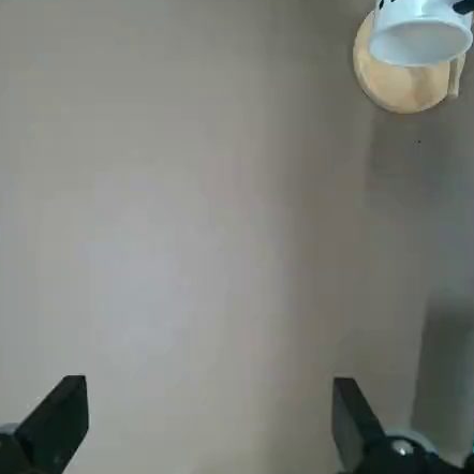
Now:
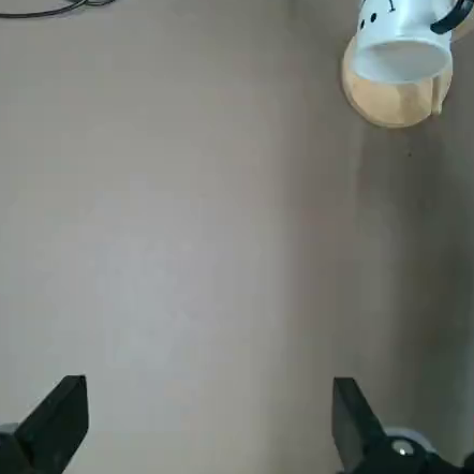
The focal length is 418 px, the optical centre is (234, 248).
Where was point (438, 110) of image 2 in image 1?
[454, 94]
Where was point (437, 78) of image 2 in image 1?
[454, 61]
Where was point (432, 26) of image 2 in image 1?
[455, 6]
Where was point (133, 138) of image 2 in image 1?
[139, 120]
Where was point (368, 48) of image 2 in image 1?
[387, 30]
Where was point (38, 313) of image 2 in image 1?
[41, 297]
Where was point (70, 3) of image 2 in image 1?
out of view
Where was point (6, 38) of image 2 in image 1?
[8, 12]
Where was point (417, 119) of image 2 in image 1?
[430, 103]
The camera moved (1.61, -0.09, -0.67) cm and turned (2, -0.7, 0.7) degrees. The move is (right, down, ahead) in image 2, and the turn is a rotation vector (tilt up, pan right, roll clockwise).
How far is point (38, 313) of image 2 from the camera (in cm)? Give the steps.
Same point in image 1: (41, 297)
Lens distortion: small
Without the rotation = (41, 297) rotated by (-2, 0.7, -0.7) degrees = (47, 314)
Disparity in x = 47 − 38 = 9 px, too small to triangulate
Estimated depth ≈ 62.0 cm
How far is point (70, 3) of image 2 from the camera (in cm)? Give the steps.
Same point in image 1: out of view, so can't triangulate
Estimated depth ≈ 56.4 cm
